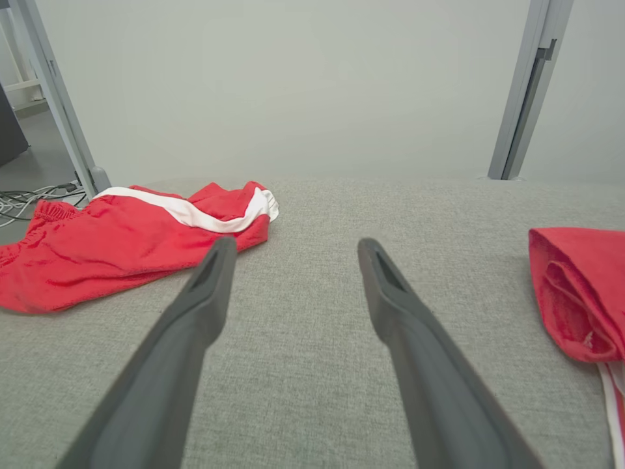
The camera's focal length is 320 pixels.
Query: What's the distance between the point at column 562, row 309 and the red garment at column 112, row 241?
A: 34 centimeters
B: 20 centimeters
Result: A
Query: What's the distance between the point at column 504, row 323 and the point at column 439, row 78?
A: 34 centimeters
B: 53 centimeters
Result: B
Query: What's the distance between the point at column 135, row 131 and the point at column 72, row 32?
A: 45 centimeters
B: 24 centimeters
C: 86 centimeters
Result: B
